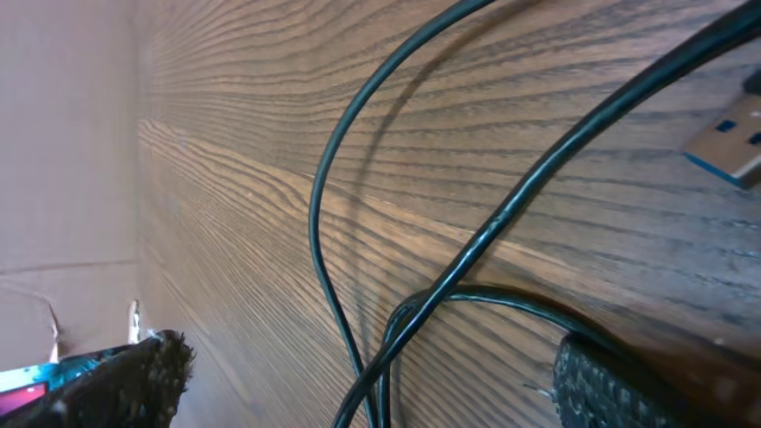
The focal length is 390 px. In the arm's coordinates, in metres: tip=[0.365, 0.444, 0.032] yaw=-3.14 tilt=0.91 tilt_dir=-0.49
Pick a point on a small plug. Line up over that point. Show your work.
Small plug: pixel (722, 149)
Spot straight below the gripper: (475, 318)
Gap right in the picture ≈ 0.057 m
Gap up in the picture ≈ 0.049 m
Picture right, in the arm's axes = (cos(yaw), sin(yaw)) = (cos(-3.14), sin(-3.14)) = (-1.000, -0.002)
Picture up, in the arm's axes = (-sin(yaw), cos(yaw)) = (0.002, -1.000)
Move = gap right × picture right + gap up × picture up = 0.057 × (-1.000, -0.002) + 0.049 × (0.002, -1.000) = (-0.057, -0.049) m
Goal = tip + move = (0.365, 0.444) + (-0.057, -0.049) = (0.308, 0.395) m
Length of the move = √((-0.057)² + (-0.049)²) = 0.075 m
Already lined up (within 0.02 m)? 0.075 ≥ 0.02, so no
